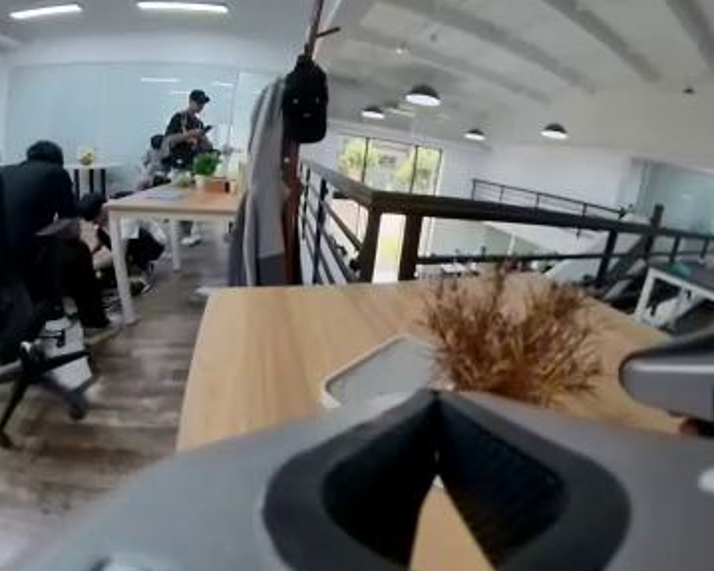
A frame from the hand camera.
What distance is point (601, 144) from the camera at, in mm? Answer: about 3865 mm
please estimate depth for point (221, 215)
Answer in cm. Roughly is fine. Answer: about 152 cm
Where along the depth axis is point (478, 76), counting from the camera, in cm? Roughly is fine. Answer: about 418 cm
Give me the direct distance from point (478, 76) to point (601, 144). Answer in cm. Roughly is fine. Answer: about 265 cm
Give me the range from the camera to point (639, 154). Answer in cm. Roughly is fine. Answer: about 336 cm
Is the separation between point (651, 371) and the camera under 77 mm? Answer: no
